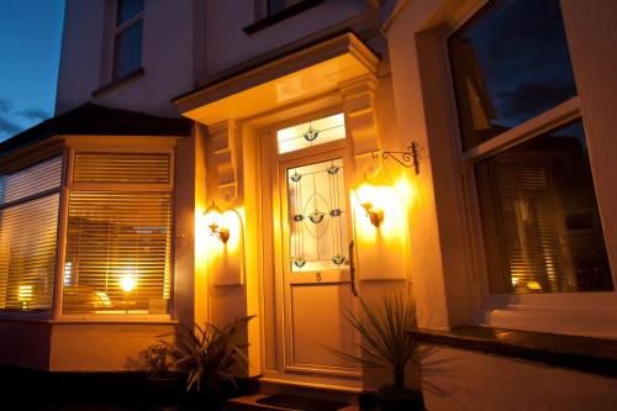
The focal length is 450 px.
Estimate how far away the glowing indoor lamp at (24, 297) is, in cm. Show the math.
Edges: (25, 284), (25, 309)
Actual span ≈ 28.2 cm
Apparent span = 309 - 284 = 25 px
Distance = focal length × actual span / apparent span = 450 × 28.2 / 25 = 507.6 cm
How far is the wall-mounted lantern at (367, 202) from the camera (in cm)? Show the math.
Edges: (363, 182), (378, 228)
Actual span ≈ 37.8 cm
Apparent span = √((378 - 363)² + (228 - 182)²) = 48 px
Distance = focal length × actual span / apparent span = 450 × 37.8 / 48 = 354.4 cm
